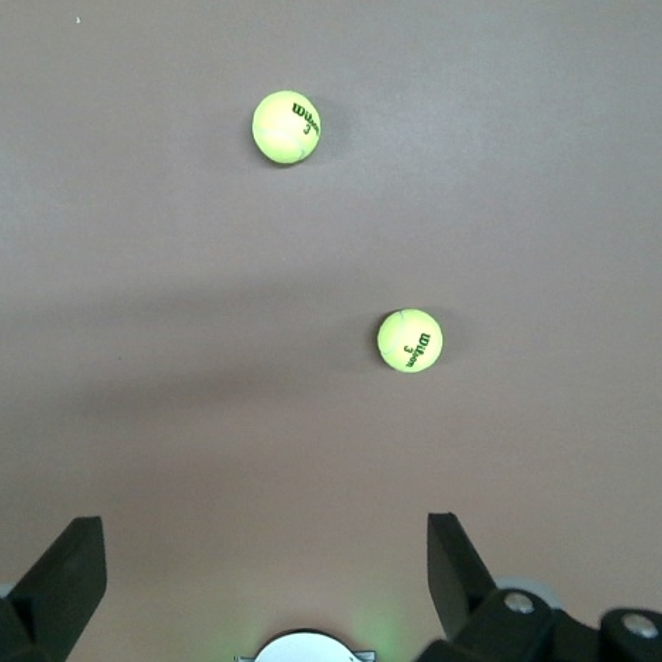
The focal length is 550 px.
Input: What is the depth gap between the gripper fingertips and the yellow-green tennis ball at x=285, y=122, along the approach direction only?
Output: 15.1 in
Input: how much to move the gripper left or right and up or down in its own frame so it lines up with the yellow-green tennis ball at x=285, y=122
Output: left by 0.1 in; up by 8.2 in
